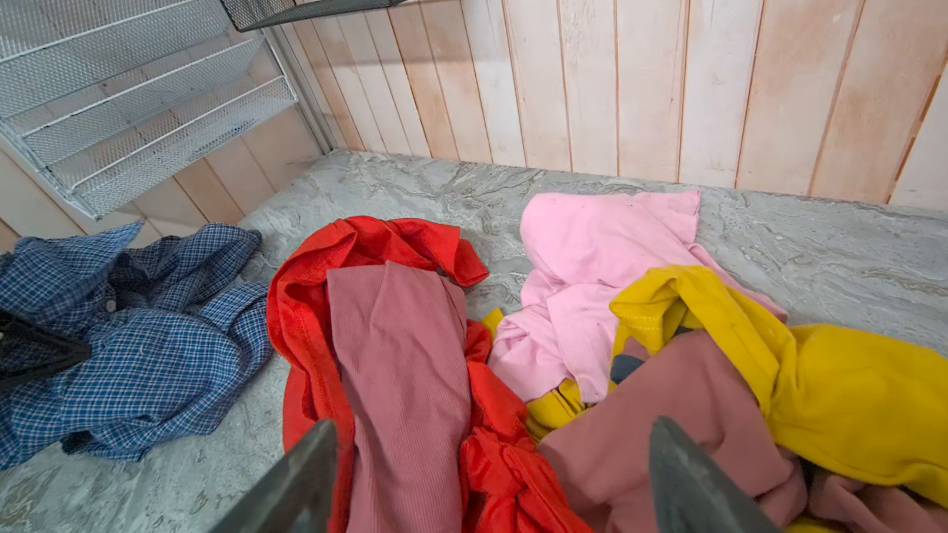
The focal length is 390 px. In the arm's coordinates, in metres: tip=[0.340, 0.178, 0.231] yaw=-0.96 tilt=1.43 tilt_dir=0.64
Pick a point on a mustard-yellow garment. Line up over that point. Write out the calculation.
Mustard-yellow garment: pixel (865, 402)
Where the gripper would land: below the image
Offset right in the image ≈ 0.168 m
Offset up in the image ≈ 0.063 m
Image right, in the arm's axes = (cos(yaw), sin(yaw)) = (cos(-0.96), sin(-0.96)) = (0.574, -0.819)
Image up, in the arm's axes = (-sin(yaw), cos(yaw)) = (0.819, 0.574)
Move = offset right × image right + offset up × image up = 0.168 × (0.574, -0.819) + 0.063 × (0.819, 0.574) = (0.148, -0.101) m
Goal = tip + move = (0.340, 0.178) + (0.148, -0.101) = (0.488, 0.077) m
Length of the move = √(0.148² + (-0.101)²) = 0.179 m
Lined up to begin with (within 0.02 m)? 0.179 ≥ 0.02, so no
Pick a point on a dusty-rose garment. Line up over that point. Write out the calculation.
Dusty-rose garment: pixel (395, 306)
Where the gripper would land: below the image
Offset right in the image ≈ -0.113 m
Offset up in the image ≈ 0.187 m
Image right, in the arm's axes = (cos(yaw), sin(yaw)) = (cos(-0.96), sin(-0.96)) = (0.574, -0.819)
Image up, in the arm's axes = (-sin(yaw), cos(yaw)) = (0.819, 0.574)
Move = offset right × image right + offset up × image up = -0.113 × (0.574, -0.819) + 0.187 × (0.819, 0.574) = (0.088, 0.200) m
Goal = tip + move = (0.340, 0.178) + (0.088, 0.200) = (0.428, 0.378) m
Length of the move = √(0.088² + 0.200²) = 0.219 m
Lined up to begin with (within 0.02 m)? 0.219 ≥ 0.02, so no
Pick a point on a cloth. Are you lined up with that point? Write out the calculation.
Cloth: pixel (179, 352)
Where the gripper would land: below the image
Offset right in the image ≈ -0.343 m
Offset up in the image ≈ 0.196 m
Image right, in the arm's axes = (cos(yaw), sin(yaw)) = (cos(-0.96), sin(-0.96)) = (0.574, -0.819)
Image up, in the arm's axes = (-sin(yaw), cos(yaw)) = (0.819, 0.574)
Move = offset right × image right + offset up × image up = -0.343 × (0.574, -0.819) + 0.196 × (0.819, 0.574) = (-0.036, 0.393) m
Goal = tip + move = (0.340, 0.178) + (-0.036, 0.393) = (0.304, 0.571) m
Length of the move = √((-0.036)² + 0.393²) = 0.395 m
Lined up (within 0.02 m)? 0.395 ≥ 0.02, so no
